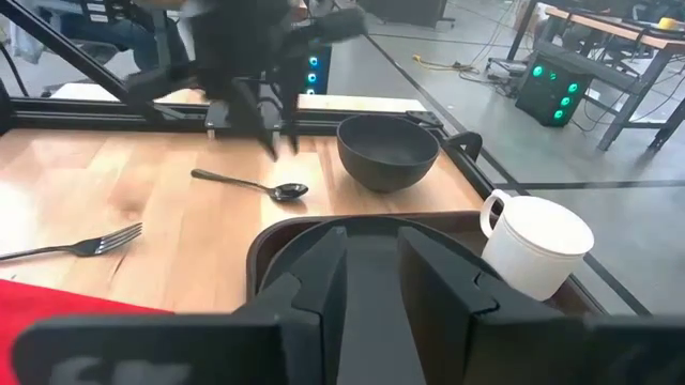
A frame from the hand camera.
What lateral offset separates the red napkin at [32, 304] from the gripper's fingertips? (in cm) Roughly is fine.

28 centimeters to the left, more or less.

What lateral offset separates the fork from the gripper's fingertips? (in cm) Roughly is fine.

27 centimeters to the left, more or less.

What lateral offset separates the spoon from the gripper's fingertips? (in cm) Roughly is fine.

8 centimeters to the left, more or less.

Tell me how much farther the gripper must advance to line up with the black plate at [371, 230]. (in cm) Roughly is fine.

Approx. 28 centimeters.

